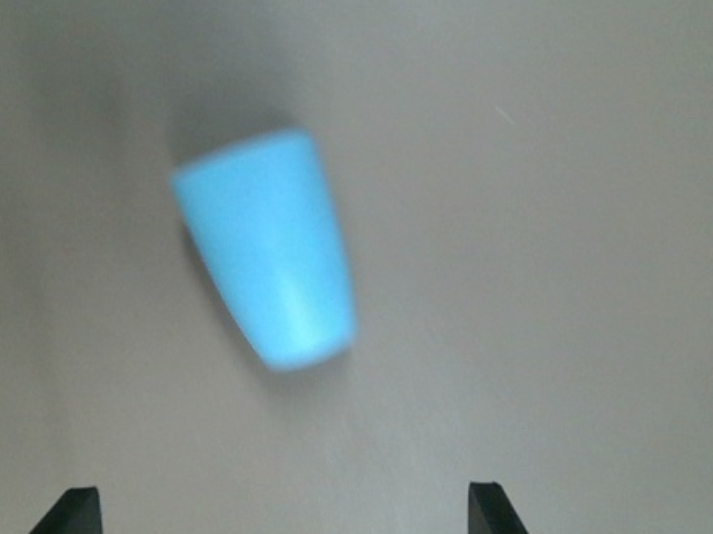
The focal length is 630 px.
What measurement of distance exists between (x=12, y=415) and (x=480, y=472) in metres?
0.267

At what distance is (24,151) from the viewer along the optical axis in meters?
0.336

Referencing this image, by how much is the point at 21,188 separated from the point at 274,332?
172 mm

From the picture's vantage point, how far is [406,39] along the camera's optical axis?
0.348 metres

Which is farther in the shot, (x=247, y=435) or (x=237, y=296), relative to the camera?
(x=247, y=435)

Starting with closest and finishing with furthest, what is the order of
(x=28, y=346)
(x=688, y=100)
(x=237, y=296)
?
(x=237, y=296) → (x=28, y=346) → (x=688, y=100)

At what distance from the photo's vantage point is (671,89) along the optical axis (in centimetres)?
36.2

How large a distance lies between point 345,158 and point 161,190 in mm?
104

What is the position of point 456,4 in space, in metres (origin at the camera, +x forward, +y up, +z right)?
(0.350, 0.147, 0.055)

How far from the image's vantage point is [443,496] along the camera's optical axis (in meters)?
0.358

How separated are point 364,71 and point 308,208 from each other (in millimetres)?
101

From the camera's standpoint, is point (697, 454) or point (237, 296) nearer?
point (237, 296)

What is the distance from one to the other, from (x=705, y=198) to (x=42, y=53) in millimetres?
384

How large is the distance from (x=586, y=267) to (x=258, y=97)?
21.0 centimetres

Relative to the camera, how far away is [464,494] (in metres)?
0.356

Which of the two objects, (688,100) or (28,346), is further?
(688,100)

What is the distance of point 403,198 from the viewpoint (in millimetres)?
357

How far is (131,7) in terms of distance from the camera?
33.4 cm

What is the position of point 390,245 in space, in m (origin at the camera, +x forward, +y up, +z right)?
(0.356, 0.012, 0.019)

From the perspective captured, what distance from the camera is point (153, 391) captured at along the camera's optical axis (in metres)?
0.345

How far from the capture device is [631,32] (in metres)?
0.359

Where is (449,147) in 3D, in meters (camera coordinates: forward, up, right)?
(0.354, 0.068, 0.052)

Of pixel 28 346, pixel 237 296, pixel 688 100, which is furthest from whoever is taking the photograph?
pixel 688 100
